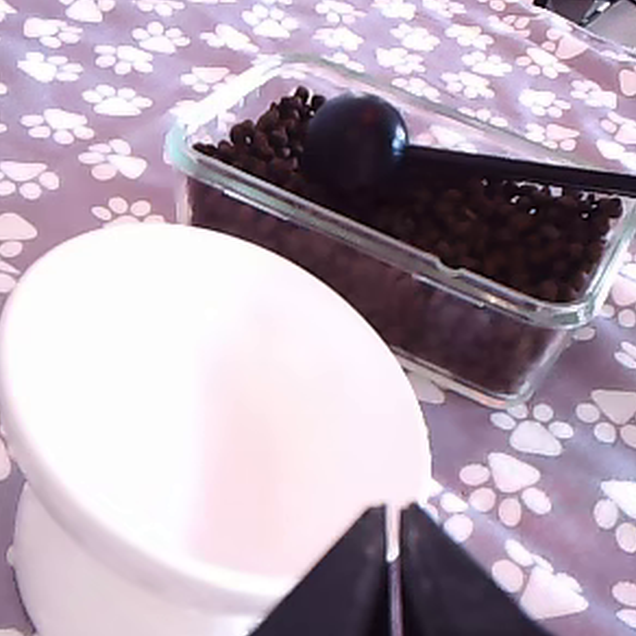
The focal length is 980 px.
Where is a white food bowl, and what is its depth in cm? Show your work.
Position in the image: (205, 417)
Endpoints: (14, 549), (334, 294)
Size in the image = √((334 − 14)² + (549 − 294)²) = 409 px
Physical size ≈ 12.8 cm
Distance = focal length × physical size ÷ size in the image = 980 × 12.8 ÷ 409 = 30.7 cm
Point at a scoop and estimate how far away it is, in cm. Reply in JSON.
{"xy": [356, 155], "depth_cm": 40.0}
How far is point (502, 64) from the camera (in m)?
0.651
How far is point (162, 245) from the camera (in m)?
0.309
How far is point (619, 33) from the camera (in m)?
1.647
